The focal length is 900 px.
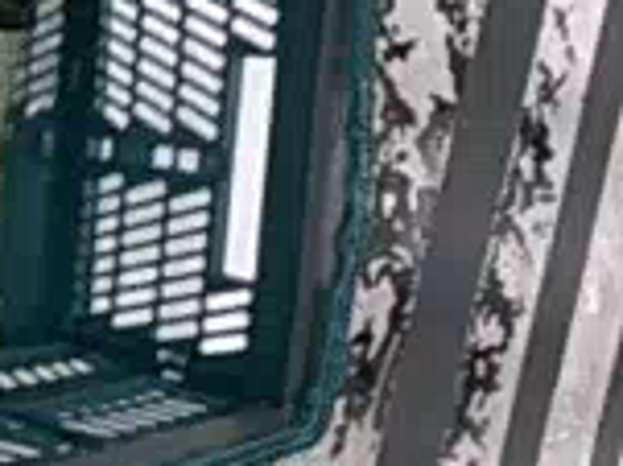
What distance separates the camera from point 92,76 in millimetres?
406

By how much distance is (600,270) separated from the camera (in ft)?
10.149

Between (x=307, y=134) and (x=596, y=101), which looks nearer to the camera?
(x=307, y=134)

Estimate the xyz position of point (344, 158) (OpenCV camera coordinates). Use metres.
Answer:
(0.012, -0.026, 0.322)

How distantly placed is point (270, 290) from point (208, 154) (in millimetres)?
64

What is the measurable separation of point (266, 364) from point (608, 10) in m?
2.699

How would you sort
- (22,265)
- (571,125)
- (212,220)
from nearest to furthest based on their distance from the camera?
(212,220), (22,265), (571,125)

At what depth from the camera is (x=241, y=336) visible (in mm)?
359

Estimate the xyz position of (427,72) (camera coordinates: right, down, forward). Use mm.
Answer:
(263, -360, 2024)

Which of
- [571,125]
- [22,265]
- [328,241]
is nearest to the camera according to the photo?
[328,241]

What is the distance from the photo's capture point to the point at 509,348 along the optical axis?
8.633ft

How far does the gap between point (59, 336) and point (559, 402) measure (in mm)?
2814

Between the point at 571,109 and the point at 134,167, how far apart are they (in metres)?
2.459

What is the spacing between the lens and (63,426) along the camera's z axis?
0.311 meters

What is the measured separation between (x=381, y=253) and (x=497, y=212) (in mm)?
550

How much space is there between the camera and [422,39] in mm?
1991

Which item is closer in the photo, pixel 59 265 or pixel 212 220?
pixel 212 220

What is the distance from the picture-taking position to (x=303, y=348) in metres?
0.338

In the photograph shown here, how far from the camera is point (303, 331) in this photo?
1.105ft

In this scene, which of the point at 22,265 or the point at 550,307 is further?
the point at 550,307

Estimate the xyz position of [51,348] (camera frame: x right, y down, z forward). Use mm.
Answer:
(-117, 53, 410)

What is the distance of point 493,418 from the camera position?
2.609 metres

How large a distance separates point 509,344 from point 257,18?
239.9 cm
